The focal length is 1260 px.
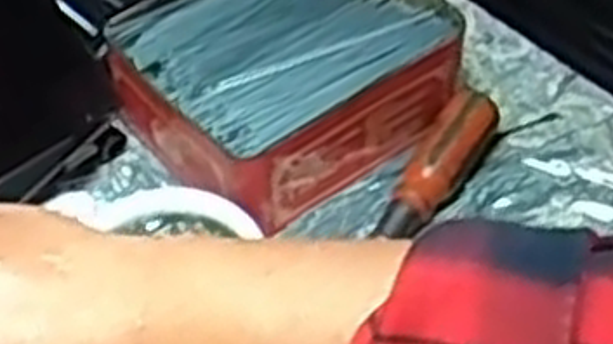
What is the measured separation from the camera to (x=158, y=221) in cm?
47.9

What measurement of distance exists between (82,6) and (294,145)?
0.132 m

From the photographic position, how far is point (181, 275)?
358 mm

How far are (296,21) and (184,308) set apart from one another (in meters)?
0.201

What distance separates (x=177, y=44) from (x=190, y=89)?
0.024 metres

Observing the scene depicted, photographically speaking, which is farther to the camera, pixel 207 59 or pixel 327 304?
pixel 207 59

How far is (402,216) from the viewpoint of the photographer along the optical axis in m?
0.483

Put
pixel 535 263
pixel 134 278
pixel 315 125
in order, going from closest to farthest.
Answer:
pixel 535 263, pixel 134 278, pixel 315 125

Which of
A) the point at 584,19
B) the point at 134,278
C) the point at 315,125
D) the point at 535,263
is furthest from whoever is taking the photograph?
the point at 584,19

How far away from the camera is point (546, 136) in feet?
1.732

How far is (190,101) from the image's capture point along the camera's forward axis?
1.625 feet

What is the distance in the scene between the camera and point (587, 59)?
21.85 inches

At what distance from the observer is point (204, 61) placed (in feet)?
1.660

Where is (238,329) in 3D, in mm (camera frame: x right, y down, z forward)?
(-18, 43, 342)

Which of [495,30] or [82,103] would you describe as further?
[495,30]

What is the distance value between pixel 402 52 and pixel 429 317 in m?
0.200

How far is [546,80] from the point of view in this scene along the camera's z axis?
551 millimetres

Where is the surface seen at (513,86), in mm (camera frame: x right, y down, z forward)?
(90, -38, 553)

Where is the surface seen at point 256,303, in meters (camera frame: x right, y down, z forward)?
(-0.014, 0.036, 0.344)

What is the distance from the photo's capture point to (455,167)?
0.496m

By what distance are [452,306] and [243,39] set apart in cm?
22.2

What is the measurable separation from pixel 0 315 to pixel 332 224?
17.3 centimetres

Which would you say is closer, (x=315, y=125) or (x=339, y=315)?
(x=339, y=315)
